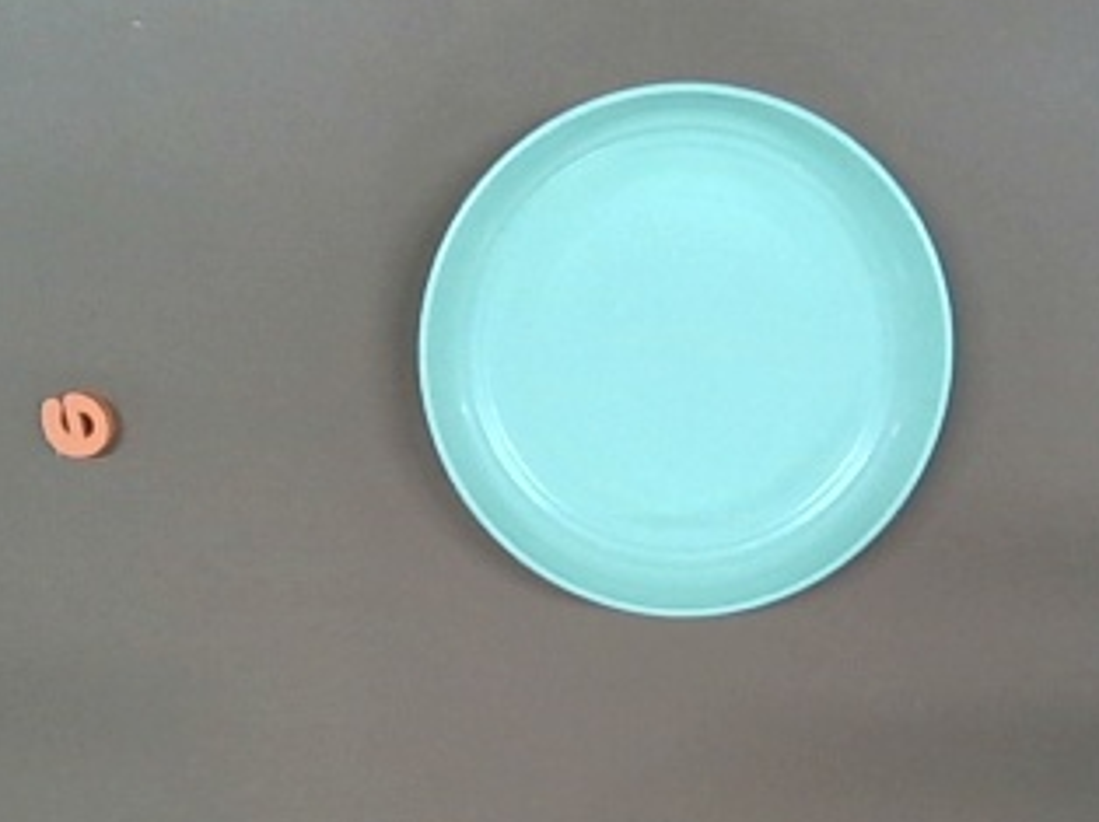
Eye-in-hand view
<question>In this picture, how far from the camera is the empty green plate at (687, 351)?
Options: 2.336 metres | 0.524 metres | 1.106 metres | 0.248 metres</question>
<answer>0.524 metres</answer>
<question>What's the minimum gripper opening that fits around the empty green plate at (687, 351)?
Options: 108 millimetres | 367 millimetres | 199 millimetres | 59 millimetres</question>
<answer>199 millimetres</answer>
